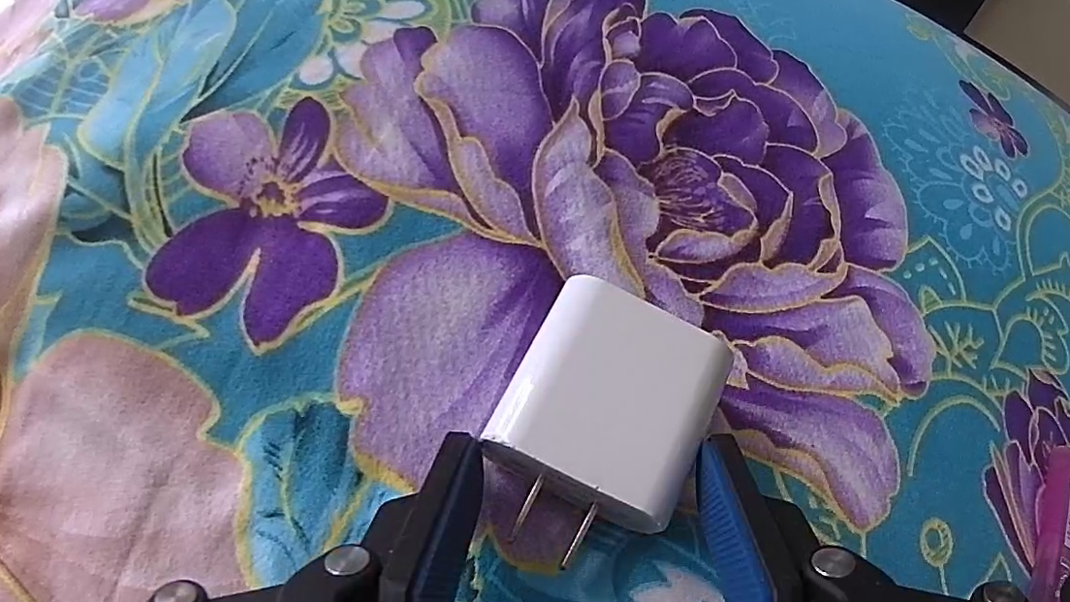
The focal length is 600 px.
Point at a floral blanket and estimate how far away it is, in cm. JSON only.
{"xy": [240, 218], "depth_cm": 13.8}
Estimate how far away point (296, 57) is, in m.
0.168
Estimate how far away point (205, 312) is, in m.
0.124
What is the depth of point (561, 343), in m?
0.124
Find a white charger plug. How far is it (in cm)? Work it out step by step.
Pixel: (607, 406)
Opposite edges: (507, 386), (685, 475)
Size in pixels = √((685 − 507)² + (475 − 386)²) = 199 px
Real size ≈ 4.0 cm
Distance from the camera = focal length × real size / size in pixels = 600 × 4.0 / 199 = 12.1 cm
